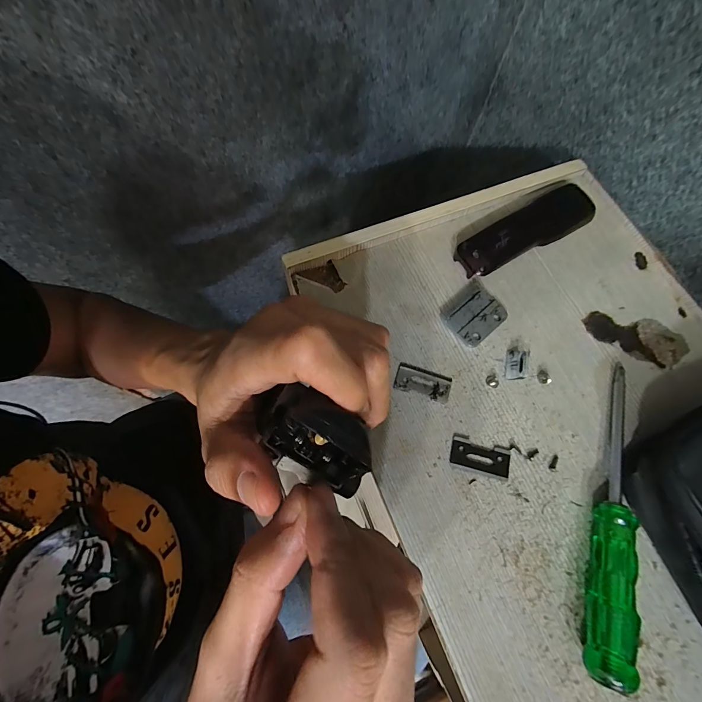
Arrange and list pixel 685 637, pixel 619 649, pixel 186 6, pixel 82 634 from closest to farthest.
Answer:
pixel 619 649, pixel 685 637, pixel 82 634, pixel 186 6

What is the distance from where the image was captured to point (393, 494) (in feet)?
0.748

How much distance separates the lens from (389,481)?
0.231m

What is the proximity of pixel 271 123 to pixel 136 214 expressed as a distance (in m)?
0.204

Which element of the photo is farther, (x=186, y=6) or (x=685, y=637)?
(x=186, y=6)

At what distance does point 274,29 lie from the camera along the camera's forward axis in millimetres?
326

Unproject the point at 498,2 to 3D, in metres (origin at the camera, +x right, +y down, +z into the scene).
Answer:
(0.168, -0.396, 0.390)

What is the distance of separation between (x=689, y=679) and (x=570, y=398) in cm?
16.8

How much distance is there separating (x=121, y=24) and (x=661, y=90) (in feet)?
1.446

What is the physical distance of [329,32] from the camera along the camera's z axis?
1.152 ft

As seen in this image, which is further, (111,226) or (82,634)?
(111,226)

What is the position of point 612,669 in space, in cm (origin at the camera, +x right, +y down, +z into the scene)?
(13.8, 16.8, 18.1)

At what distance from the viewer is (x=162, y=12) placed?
281 mm

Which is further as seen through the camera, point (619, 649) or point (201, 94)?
point (201, 94)

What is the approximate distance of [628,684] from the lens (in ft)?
0.581

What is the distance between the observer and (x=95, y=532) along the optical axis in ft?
0.896

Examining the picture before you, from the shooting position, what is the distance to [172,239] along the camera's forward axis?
0.493 m

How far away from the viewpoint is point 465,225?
30.4 cm

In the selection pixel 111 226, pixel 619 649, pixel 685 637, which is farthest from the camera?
pixel 111 226

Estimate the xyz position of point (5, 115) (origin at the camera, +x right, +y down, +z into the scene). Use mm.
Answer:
(-297, -203, 295)

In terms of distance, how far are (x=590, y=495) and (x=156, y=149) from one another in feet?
1.686

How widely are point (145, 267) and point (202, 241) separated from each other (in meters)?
0.095

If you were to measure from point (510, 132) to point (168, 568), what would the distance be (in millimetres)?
631
